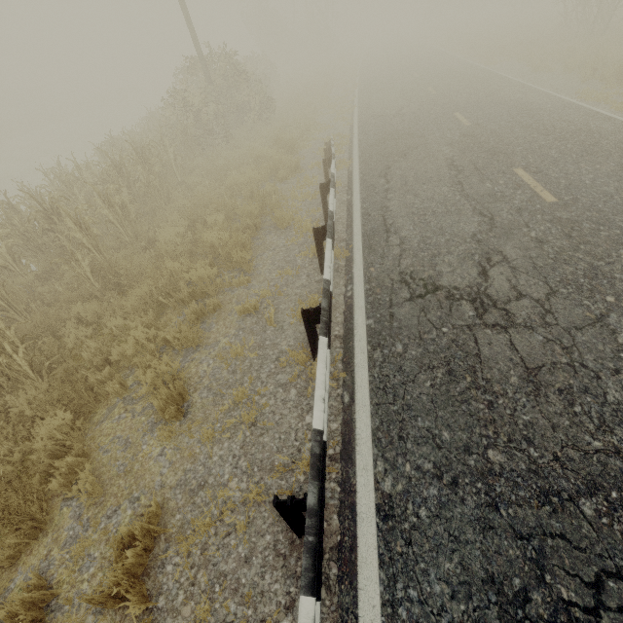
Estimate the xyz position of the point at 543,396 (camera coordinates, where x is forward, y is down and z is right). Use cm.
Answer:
(319, 87, 238)

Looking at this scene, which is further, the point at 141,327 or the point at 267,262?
the point at 267,262

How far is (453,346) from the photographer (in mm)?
3885

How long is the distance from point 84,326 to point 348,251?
5213 millimetres

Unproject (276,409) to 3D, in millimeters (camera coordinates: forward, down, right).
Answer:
(3918, 1230, -435)

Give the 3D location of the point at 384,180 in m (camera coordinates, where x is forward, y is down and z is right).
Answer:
(8.14, -3.42, 1.90)

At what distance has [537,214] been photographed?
559cm

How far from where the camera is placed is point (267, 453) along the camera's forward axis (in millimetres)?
3523

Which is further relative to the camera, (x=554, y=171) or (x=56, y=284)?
(x=56, y=284)

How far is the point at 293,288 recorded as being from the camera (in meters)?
5.72

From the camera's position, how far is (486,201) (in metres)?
6.26

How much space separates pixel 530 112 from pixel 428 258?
29.1 ft

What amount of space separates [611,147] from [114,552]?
1142 centimetres

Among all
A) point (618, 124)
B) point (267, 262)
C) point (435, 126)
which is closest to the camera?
point (267, 262)

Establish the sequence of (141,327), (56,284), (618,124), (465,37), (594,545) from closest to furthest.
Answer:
1. (594,545)
2. (141,327)
3. (56,284)
4. (618,124)
5. (465,37)

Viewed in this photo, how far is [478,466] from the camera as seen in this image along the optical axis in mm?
2855

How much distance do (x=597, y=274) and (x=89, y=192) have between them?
44.0 ft

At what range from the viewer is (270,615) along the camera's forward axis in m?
2.53

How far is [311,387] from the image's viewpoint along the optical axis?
160 inches

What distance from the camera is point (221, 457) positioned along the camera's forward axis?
359cm

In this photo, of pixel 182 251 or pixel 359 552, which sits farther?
pixel 182 251

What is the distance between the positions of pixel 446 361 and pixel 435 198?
14.7ft
